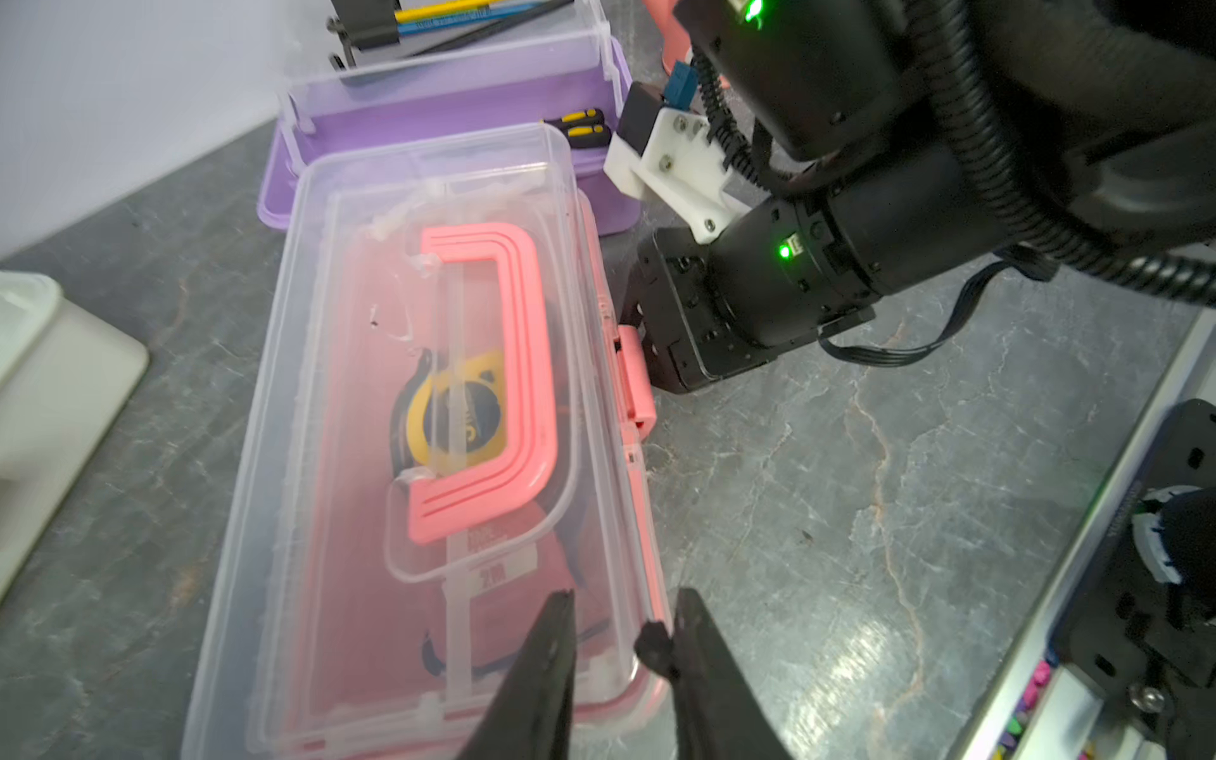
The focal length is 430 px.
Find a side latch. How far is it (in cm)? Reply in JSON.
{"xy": [635, 382], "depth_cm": 18.7}
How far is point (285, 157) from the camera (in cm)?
31.1
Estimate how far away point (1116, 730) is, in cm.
21.1
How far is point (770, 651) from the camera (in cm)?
23.1
